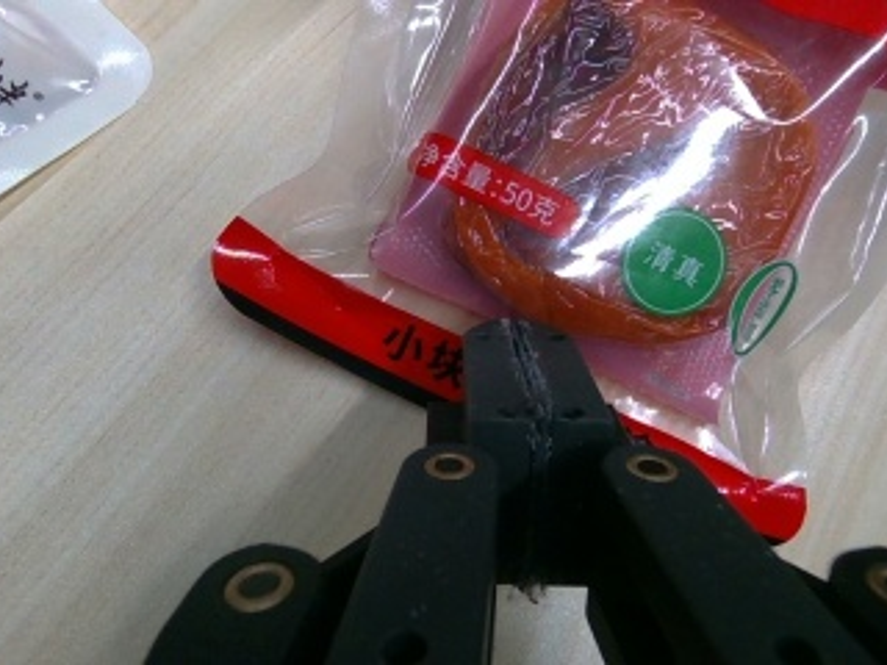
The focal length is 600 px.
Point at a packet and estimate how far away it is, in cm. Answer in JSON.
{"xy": [638, 173], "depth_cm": 10.9}
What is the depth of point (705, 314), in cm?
11.0
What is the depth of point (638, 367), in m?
0.098
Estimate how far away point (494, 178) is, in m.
0.109
